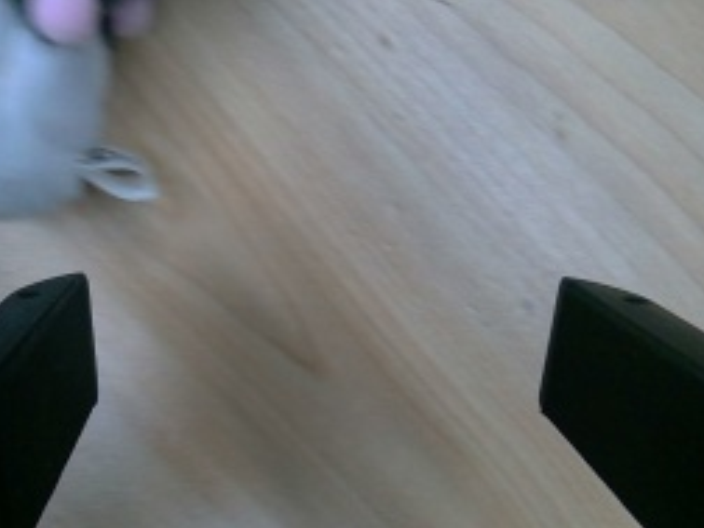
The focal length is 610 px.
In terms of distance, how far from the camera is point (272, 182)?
0.139 m

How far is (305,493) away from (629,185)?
108 mm

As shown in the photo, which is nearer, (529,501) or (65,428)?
(65,428)

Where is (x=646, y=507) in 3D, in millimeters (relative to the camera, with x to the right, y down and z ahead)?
(37, 31, 82)

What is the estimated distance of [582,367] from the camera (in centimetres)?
9.5

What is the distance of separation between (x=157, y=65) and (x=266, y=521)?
0.361ft

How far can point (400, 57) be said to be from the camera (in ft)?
0.469

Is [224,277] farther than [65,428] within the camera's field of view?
Yes

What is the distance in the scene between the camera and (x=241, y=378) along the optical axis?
141 mm

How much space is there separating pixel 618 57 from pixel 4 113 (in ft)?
0.444

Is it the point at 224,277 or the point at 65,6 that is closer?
the point at 65,6

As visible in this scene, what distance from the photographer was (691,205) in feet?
0.529

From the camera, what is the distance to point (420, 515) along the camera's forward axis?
15.3cm

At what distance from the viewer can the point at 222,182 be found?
136mm

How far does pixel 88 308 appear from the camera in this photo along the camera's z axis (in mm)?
92

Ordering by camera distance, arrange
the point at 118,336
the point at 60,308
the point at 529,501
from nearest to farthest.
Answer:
the point at 60,308 → the point at 118,336 → the point at 529,501

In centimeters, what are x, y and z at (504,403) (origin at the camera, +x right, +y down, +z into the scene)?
(3.7, 3.5, 15.5)

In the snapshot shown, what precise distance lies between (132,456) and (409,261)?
0.080m

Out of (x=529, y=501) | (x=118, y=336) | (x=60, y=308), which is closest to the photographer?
(x=60, y=308)

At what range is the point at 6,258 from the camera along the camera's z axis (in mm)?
127

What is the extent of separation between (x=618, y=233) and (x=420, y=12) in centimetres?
7.1

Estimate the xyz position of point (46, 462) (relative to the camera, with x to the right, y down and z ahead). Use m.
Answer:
(-0.040, 0.026, 0.075)

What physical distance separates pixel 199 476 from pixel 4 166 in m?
0.084
